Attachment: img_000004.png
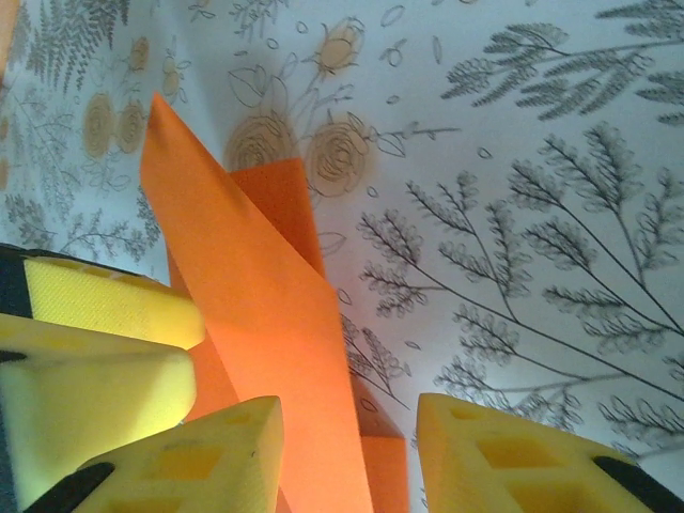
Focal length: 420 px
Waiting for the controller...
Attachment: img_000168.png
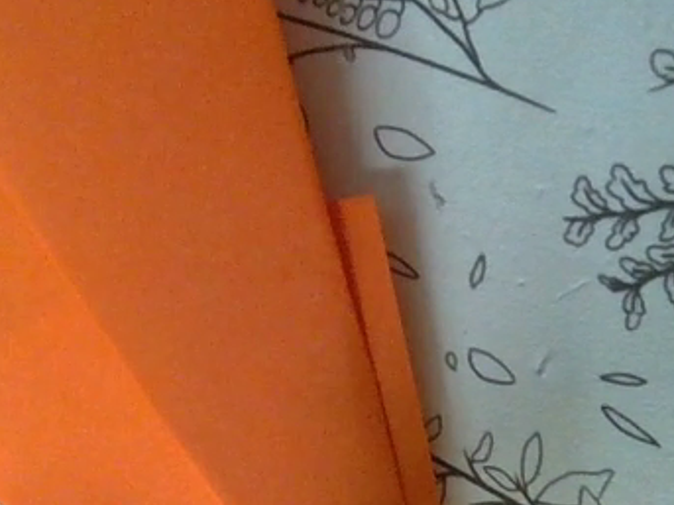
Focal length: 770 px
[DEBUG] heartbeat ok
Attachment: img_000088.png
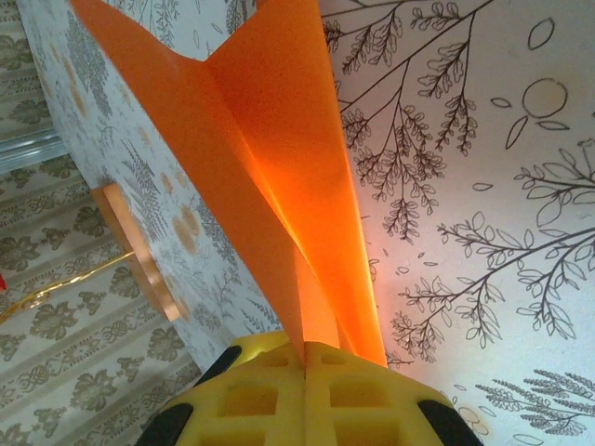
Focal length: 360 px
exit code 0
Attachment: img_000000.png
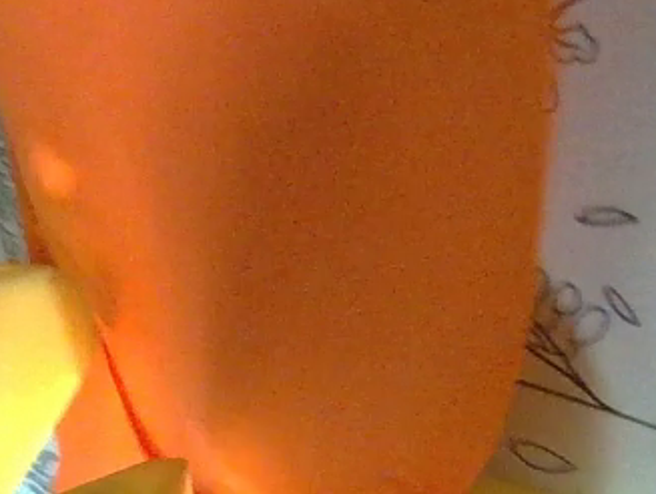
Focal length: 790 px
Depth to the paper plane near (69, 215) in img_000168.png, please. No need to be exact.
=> 9 cm
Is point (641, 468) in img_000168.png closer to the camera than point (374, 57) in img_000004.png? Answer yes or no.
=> yes
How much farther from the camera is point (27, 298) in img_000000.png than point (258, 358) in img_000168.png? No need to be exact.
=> 3 cm
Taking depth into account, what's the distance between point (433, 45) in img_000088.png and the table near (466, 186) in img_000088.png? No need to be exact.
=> 4 cm
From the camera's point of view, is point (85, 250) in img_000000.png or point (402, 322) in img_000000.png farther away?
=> point (85, 250) in img_000000.png
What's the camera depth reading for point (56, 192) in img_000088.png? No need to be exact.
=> 71 cm
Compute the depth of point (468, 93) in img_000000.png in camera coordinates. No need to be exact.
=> 7 cm
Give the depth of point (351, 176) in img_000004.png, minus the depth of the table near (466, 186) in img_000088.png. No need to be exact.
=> 4 cm
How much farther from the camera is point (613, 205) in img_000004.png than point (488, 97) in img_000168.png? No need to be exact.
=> 3 cm
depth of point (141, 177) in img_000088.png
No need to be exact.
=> 37 cm
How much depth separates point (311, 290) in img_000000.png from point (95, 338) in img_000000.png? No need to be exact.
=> 3 cm
